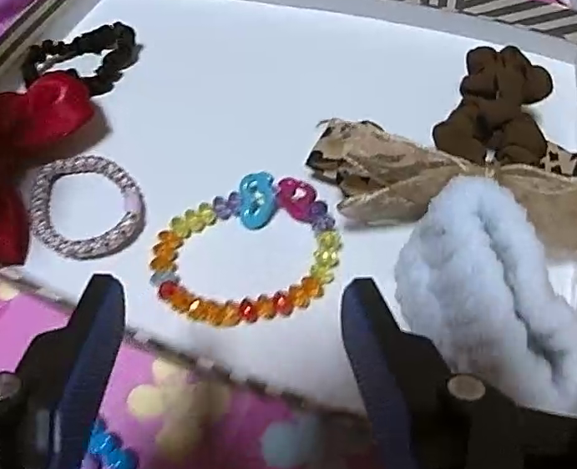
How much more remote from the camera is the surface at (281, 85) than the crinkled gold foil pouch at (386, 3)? I can't spot any crinkled gold foil pouch.
Give me the depth of the red bow. 0.223 metres.
Depth to the brown scrunchie at (502, 103), please. 0.200 metres.
Tell me the distance from the viewpoint to the black scrunchie. 0.280 metres.
